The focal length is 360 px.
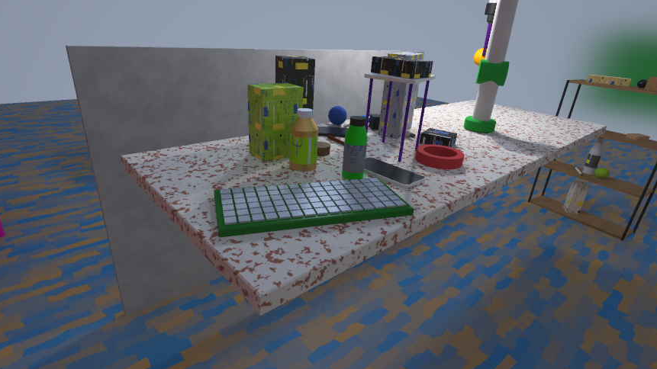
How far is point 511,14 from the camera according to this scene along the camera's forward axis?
1016mm

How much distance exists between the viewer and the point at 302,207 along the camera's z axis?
539 millimetres

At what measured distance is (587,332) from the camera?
4.205 ft

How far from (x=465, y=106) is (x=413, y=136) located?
2.217 feet

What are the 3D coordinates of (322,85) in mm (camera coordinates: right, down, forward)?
(-25, -404, 1446)

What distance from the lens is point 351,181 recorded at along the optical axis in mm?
644

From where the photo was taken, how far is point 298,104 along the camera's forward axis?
0.760 meters

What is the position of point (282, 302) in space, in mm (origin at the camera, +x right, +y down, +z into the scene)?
(-53, 137, 412)

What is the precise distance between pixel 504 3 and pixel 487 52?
132 mm

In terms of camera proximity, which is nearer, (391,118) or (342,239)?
(342,239)

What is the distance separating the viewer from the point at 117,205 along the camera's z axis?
106.7 cm

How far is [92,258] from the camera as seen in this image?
1479 millimetres

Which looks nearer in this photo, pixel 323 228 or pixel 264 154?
pixel 323 228

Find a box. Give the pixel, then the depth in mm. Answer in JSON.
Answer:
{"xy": [272, 118], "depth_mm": 732}

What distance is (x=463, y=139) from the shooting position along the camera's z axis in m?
1.029

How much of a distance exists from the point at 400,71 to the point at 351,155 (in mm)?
229

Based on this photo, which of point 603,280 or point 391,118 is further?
point 603,280

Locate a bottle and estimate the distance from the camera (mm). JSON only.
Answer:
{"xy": [355, 149], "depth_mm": 669}

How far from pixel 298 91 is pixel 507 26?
685mm
